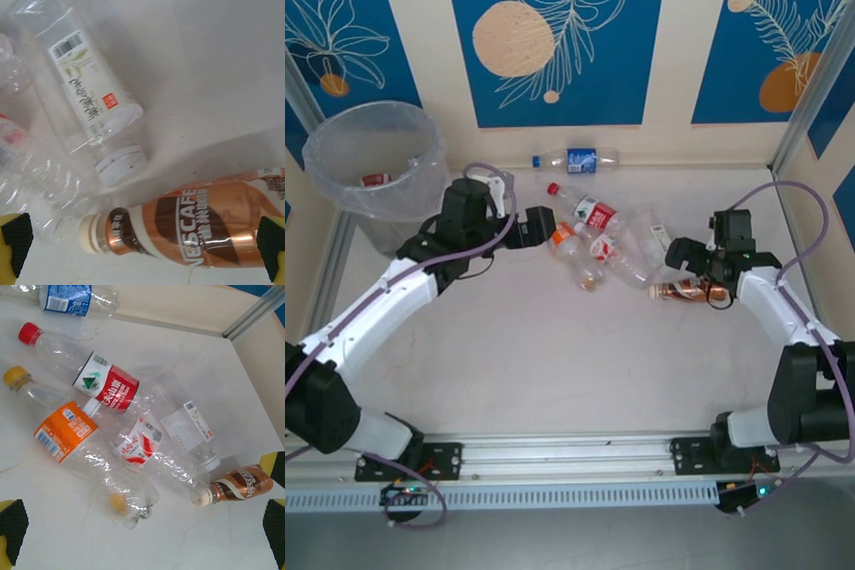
Q: Does the orange-label bottle at (66, 431) appear on the left or right relative to the tool tip? Answer in a sentence.
A: Relative to the gripper, the orange-label bottle at (66, 431) is on the left.
Q: What's the z-distance of the orange-label bottle at (66, 431) from the camera? (in cm) Answer in a sentence.
A: The orange-label bottle at (66, 431) has a depth from the camera of 28.9cm.
